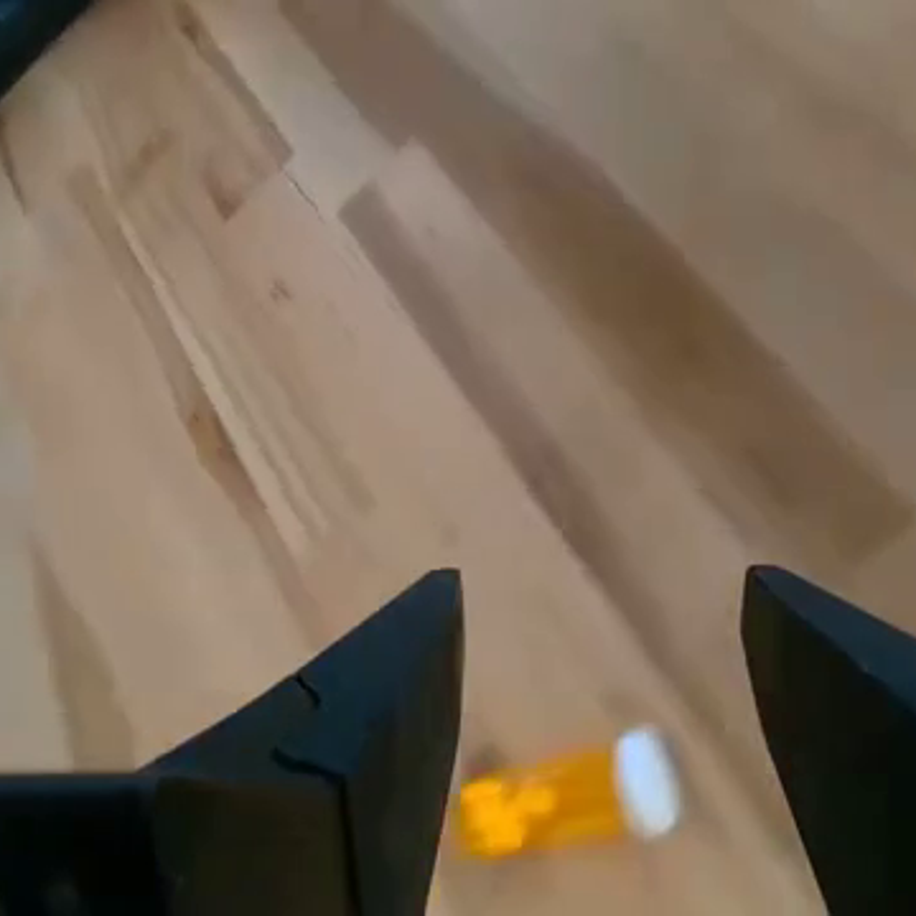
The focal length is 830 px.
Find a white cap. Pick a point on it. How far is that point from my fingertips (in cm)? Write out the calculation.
Where the fingertips would meet: pixel (619, 599), depth: about 10.9 cm
White cap: pixel (642, 767), depth: about 22.6 cm
Ahead = object depth - fingertip depth = 22.6 - 10.9 = 11.7 cm
Right of the fingertips: about 1.8 cm
Down from the fingertips: about 6.6 cm
Straight-line distance = sqrt(ahead^2 + right^2 + down^2) = sqrt(11.7^2 + 1.8^2 + 6.6^2) = 13.6 cm
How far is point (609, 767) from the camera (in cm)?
23.3
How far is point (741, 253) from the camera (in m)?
0.269
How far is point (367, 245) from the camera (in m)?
0.324
